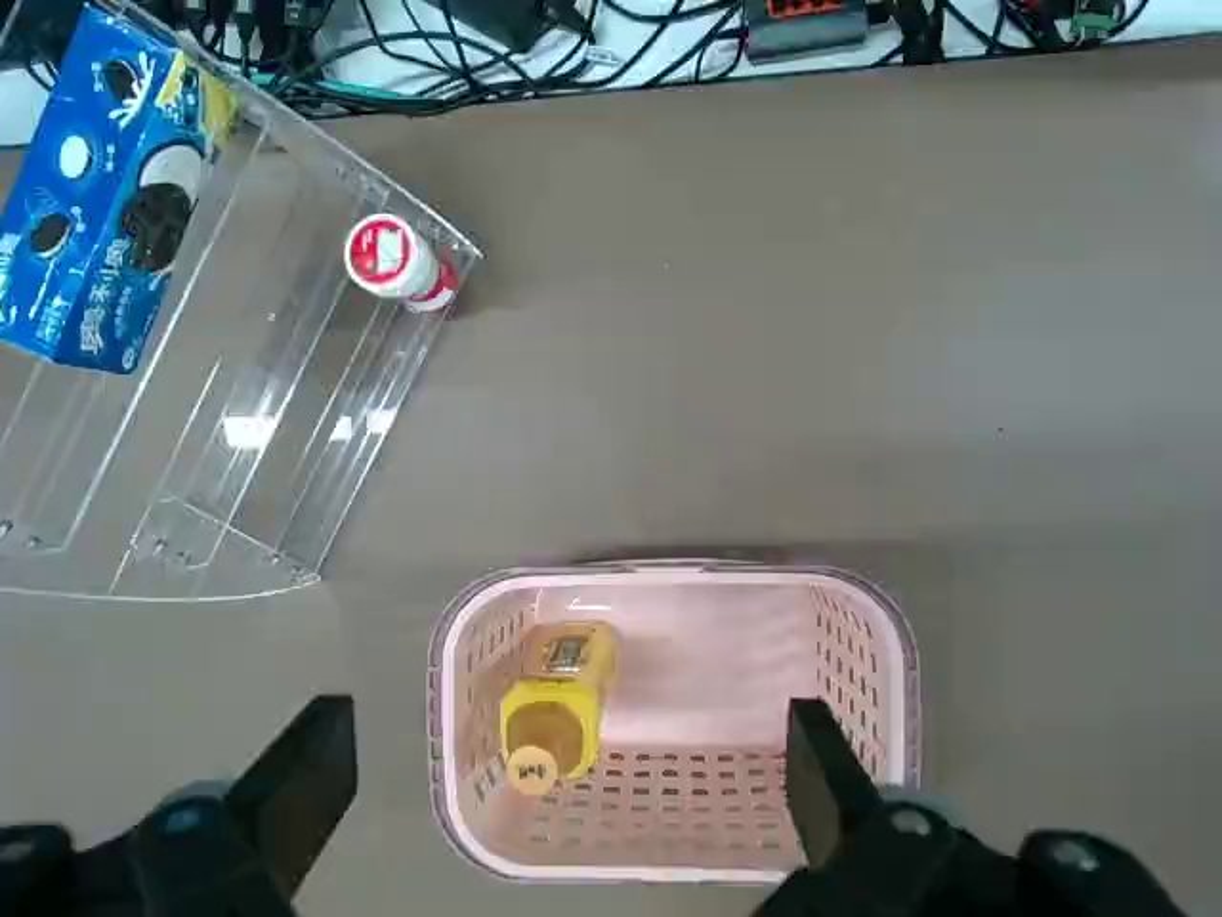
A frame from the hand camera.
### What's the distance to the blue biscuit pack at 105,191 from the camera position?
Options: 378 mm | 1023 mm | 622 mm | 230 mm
378 mm

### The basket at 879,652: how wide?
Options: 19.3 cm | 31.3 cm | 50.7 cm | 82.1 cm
19.3 cm

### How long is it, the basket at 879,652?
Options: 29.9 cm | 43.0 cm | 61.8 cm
29.9 cm

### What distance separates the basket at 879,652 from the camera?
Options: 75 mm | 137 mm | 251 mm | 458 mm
458 mm

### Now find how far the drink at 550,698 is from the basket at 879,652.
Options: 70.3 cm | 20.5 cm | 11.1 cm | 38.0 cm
20.5 cm

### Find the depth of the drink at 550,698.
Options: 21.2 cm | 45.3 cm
45.3 cm

